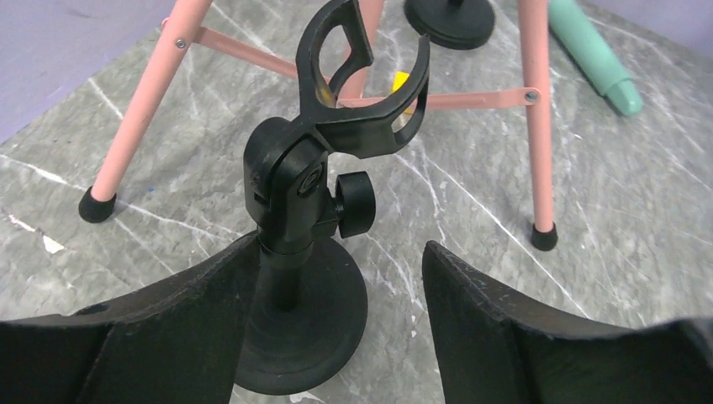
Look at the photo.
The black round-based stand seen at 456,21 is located 14 inches from the end effector's fingertips.
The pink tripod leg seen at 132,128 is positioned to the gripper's left.
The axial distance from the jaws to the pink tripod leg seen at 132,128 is 3 inches.
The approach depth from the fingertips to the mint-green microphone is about 12 inches.
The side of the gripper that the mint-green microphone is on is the right.
